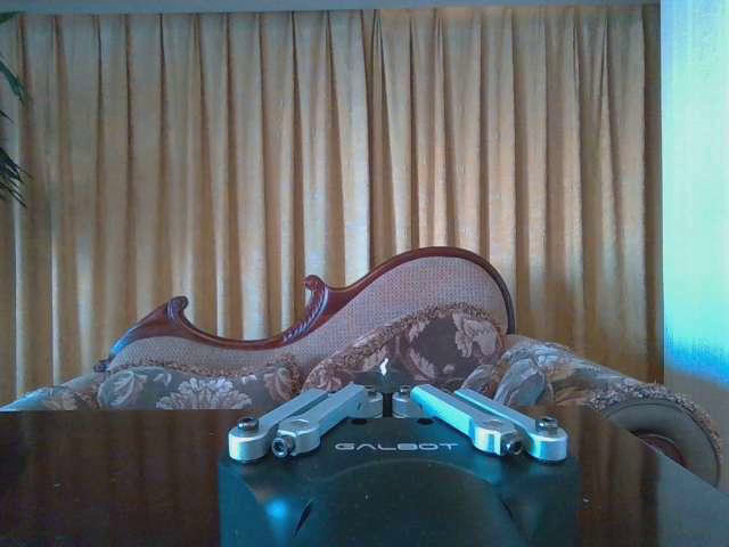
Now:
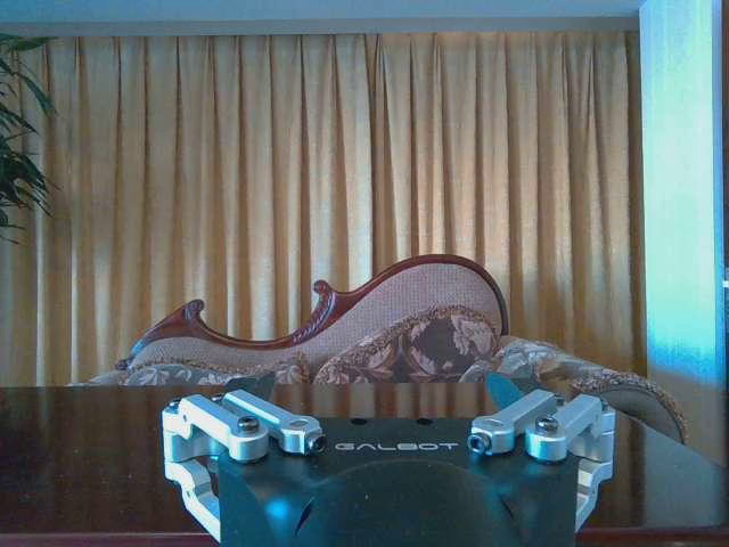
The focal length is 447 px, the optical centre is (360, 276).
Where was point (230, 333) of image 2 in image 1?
[220, 332]
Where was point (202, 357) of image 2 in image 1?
[184, 358]
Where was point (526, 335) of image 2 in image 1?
[534, 334]
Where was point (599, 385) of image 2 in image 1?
[621, 399]
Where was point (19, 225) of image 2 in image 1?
out of view
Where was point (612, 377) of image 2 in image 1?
[636, 390]
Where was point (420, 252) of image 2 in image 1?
[421, 244]
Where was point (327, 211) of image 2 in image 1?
[321, 201]
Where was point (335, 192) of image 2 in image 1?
[330, 180]
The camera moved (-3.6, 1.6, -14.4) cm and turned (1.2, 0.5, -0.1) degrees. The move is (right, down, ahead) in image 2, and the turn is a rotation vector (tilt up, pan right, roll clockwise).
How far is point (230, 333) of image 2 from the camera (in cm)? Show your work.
Same point in image 1: (220, 332)
Lens distortion: small
Corrected for the turn = (220, 332) rotated by (-1.2, -0.5, 0.1) degrees = (215, 341)
Shift in x = 215 - 230 = -15 px
Pixels from centre = 215 - 360 = -145 px
Depth = (focal length * move right - pixels from centre * move ahead) / shift = (447 * (-3.6) - (-145) * (-14.4)) / (-15) = (-1609.2 - 2088) / (-15) = -3697.2 / (-15) = 246.5 cm
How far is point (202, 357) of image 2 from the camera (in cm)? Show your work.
Same point in image 1: (184, 358)
Lens distortion: small
Corrected for the turn = (184, 358) rotated by (-1.2, -0.5, 0.1) degrees = (179, 368)
Shift in x = 179 - 202 = -23 px
Pixels from centre = 179 - 360 = -181 px
Depth = (focal length * move right - pixels from centre * move ahead) / shift = (447 * (-3.6) - (-181) * (-14.4)) / (-23) = (-1609.2 - 2606.4) / (-23) = -4215.6 / (-23) = 183.3 cm
